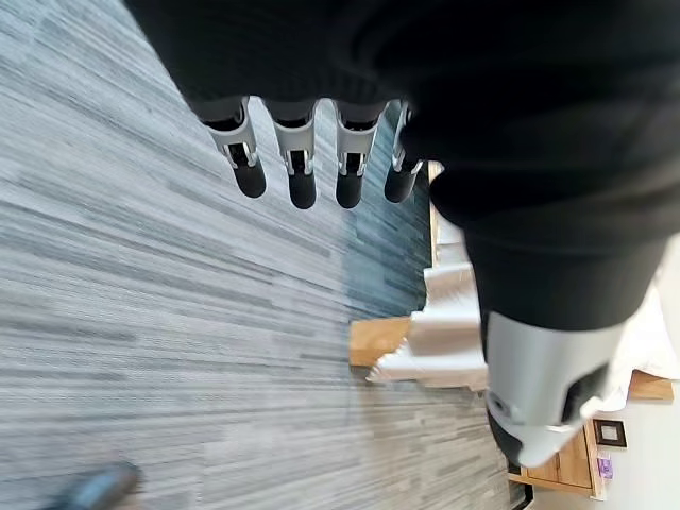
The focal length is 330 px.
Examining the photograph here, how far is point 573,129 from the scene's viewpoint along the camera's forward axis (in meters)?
0.051

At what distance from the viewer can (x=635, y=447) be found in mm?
1698

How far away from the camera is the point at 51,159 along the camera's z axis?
48.9 centimetres

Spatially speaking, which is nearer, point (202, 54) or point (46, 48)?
point (202, 54)

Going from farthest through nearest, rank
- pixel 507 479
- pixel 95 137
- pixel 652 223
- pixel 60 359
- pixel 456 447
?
pixel 507 479
pixel 456 447
pixel 95 137
pixel 60 359
pixel 652 223

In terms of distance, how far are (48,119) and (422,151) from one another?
25.94 inches

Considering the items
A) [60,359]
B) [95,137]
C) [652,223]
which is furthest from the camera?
[95,137]

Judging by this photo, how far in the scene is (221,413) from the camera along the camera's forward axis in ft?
2.034

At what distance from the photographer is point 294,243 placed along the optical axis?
82.1 cm

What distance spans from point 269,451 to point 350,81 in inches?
29.54

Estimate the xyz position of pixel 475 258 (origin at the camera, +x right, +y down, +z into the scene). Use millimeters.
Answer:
(31, -4, 81)

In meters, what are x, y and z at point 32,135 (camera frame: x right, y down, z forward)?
(-0.453, -0.200, 0.475)

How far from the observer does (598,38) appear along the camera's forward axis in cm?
4.3

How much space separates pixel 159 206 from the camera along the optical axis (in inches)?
23.47

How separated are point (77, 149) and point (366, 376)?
80.6cm

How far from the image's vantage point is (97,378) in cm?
49.0

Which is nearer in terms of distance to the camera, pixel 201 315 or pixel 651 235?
pixel 651 235

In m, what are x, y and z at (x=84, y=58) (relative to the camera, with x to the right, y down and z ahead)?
(-0.430, -0.352, 0.541)

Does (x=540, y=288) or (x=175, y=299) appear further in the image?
(x=175, y=299)

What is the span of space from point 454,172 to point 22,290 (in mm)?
592

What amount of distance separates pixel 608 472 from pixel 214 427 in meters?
2.101

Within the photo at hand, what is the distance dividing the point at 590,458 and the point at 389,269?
1.359 meters

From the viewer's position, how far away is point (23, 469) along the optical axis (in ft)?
1.358
